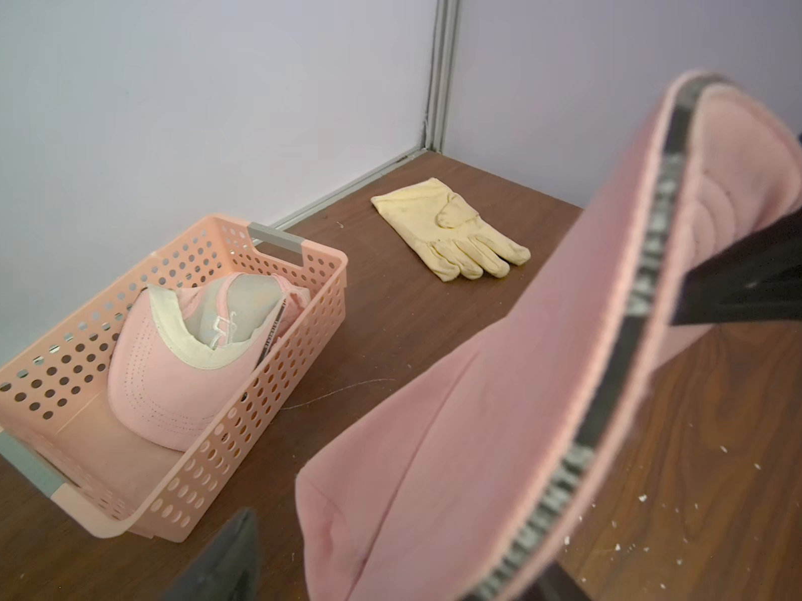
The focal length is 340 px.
For the next grasp on the basket located at (120, 483), shift left or shift right? Tell me briefly.
Should be left.
Along the approach axis only, how far from the fingertips to the basket located at (120, 483)? Roughly is fine. Tell me briefly.
Approximately 6 in.
